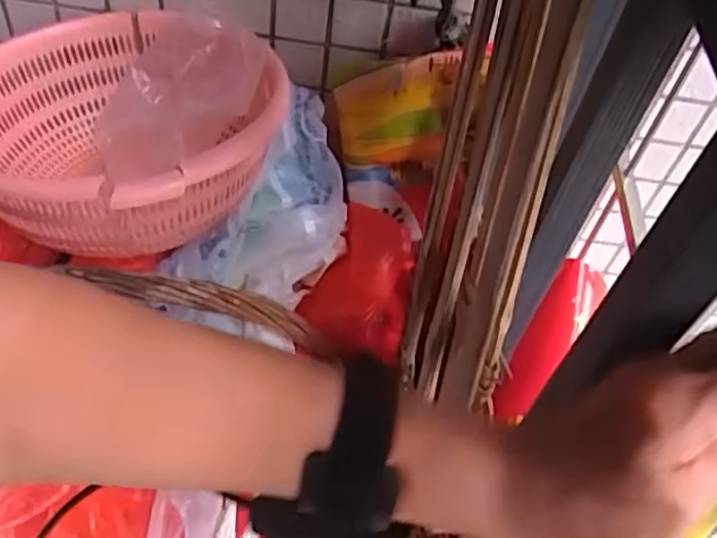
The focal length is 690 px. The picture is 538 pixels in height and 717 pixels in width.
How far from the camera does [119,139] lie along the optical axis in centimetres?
53.5

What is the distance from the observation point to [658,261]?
0.281 meters

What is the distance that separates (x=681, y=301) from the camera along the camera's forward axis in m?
0.279

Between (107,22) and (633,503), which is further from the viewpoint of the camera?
(107,22)

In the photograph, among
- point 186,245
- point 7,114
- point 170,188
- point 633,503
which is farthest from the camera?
point 7,114

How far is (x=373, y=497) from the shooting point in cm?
26.1

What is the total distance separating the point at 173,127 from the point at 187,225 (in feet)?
0.317

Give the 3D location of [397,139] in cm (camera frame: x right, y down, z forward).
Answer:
(3.3, -11.2, 59.2)

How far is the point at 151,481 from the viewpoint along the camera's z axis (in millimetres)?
267

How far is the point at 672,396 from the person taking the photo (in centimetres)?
24.9

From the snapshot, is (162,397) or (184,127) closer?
(162,397)

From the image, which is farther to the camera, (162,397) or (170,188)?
(170,188)

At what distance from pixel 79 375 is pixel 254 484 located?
0.261 feet

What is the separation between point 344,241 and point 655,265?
1.156 ft

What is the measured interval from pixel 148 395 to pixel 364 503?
90 mm

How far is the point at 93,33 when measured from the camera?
59.2 centimetres

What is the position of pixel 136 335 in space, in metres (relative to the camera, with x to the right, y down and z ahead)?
(-0.080, 0.024, 0.248)

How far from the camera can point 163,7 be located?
0.596m

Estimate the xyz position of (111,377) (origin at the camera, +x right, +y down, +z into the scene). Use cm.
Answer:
(-8.8, 3.9, 24.5)

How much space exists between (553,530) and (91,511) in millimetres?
346

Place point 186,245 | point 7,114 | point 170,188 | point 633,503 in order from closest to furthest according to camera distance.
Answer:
point 633,503, point 170,188, point 186,245, point 7,114

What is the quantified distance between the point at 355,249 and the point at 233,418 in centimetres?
34.7

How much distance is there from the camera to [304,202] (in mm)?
561
